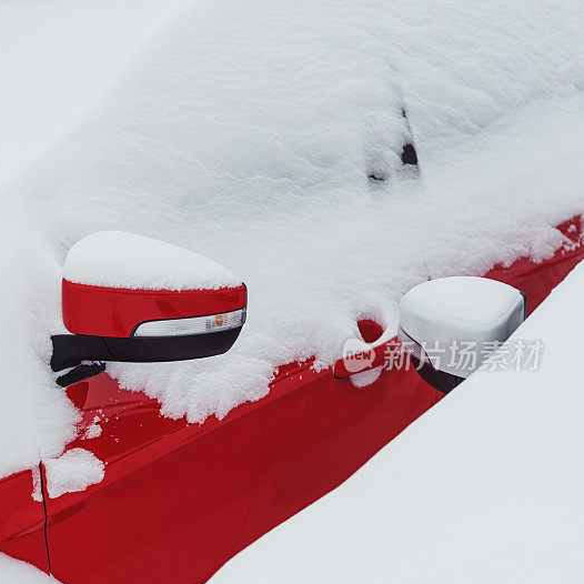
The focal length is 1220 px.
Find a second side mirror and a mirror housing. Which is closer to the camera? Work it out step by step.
Second side mirror: at (457, 325), depth ~ 158.6 cm
Mirror housing: at (144, 303), depth ~ 138.6 cm
Comparison: 138.6 < 158.6
Closer: mirror housing
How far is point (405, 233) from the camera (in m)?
1.817
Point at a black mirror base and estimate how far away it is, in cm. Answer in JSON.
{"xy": [138, 348], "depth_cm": 141.7}
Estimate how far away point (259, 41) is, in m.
1.813
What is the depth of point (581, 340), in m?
1.379
